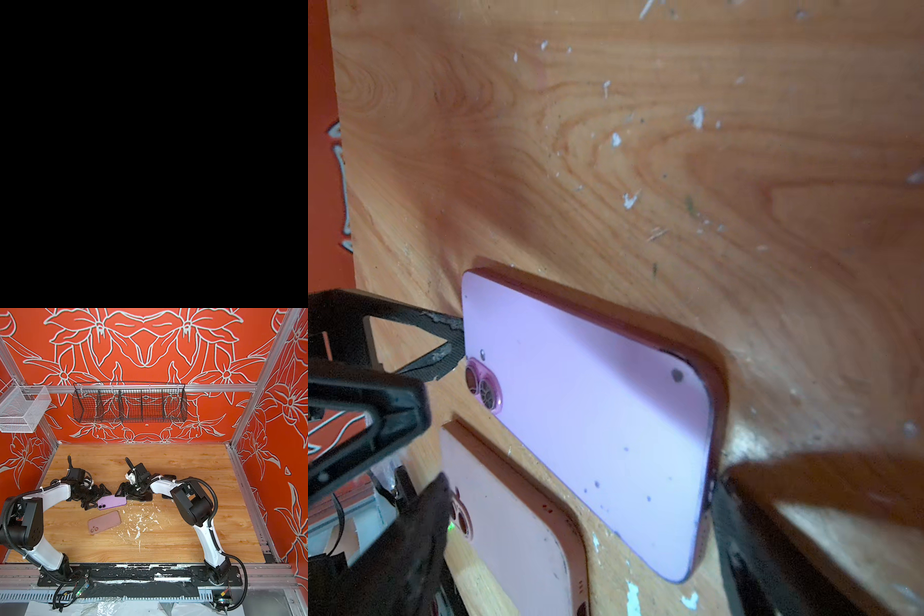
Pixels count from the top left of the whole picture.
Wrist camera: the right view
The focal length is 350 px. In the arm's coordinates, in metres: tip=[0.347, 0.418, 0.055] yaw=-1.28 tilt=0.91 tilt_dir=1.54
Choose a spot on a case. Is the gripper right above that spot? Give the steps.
Case: at (520, 532)
Spot straight below the gripper: (634, 457)
Offset right in the image ≈ -0.068 m
Offset up in the image ≈ -0.077 m
Image right, in the arm's axes = (cos(yaw), sin(yaw)) = (cos(-1.28), sin(-1.28)) = (0.287, -0.958)
Image up, in the arm's axes = (-sin(yaw), cos(yaw)) = (0.958, 0.287)
Move = offset right · image right + offset up · image up = -0.068 · (0.287, -0.958) + (-0.077) · (0.958, 0.287) = (-0.093, 0.043) m
Goal = tip + move = (0.347, 0.418) + (-0.093, 0.043) = (0.254, 0.461) m
Distance to move = √((-0.093)² + 0.043²) = 0.102 m
Lined up (within 0.02 m)? 0.102 ≥ 0.02, so no
